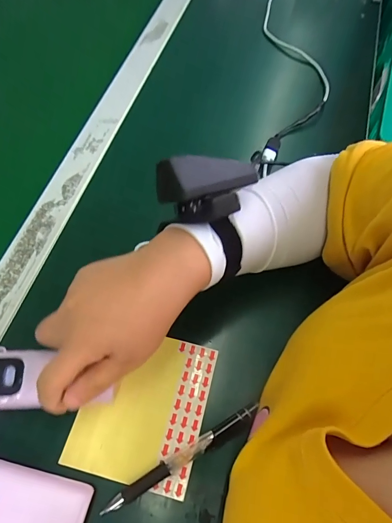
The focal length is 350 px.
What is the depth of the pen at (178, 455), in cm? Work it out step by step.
Edge pixels: (99, 513), (256, 411)
Actual span parallel to the image plane ~ 14.6 cm
Span in the image = sqrt((256 - 99)**2 + (513 - 411)**2) = 187 px
Depth = focal length * actual span / span in the image = 350 * 14.6 / 187 = 27.3 cm
